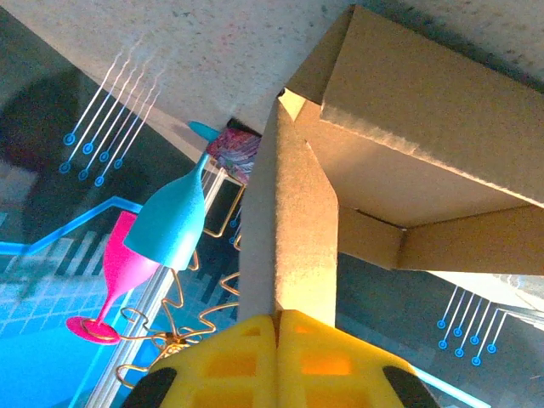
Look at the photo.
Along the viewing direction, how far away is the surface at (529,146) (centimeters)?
10.8

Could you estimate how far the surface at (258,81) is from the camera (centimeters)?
21.3

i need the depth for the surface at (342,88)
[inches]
3.8

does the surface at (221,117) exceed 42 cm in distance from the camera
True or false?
False

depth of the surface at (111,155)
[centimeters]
53.8

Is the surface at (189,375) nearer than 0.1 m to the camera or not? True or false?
True

